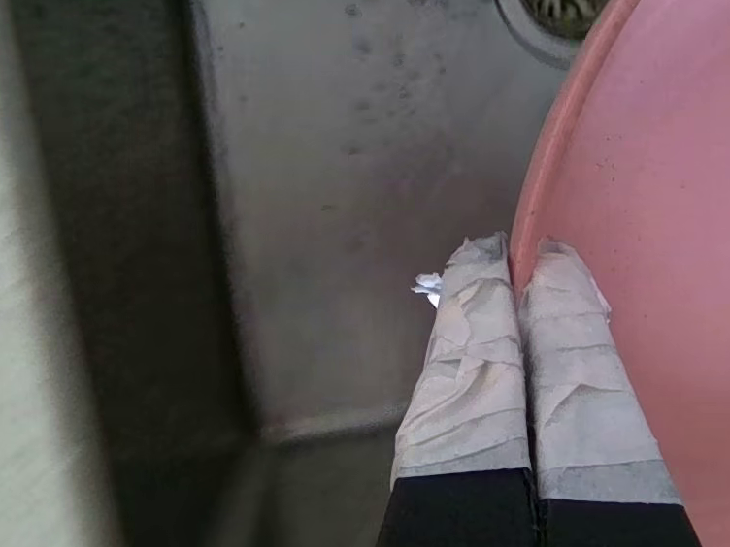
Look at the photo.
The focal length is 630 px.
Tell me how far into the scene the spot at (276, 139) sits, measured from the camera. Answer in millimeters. roughly 402 millimetres
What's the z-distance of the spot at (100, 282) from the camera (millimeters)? roughly 217 millimetres
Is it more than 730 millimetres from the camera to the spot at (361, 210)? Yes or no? no
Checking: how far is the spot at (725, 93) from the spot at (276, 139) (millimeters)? roughly 296 millimetres
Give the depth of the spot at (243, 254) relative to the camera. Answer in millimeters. roughly 405 millimetres
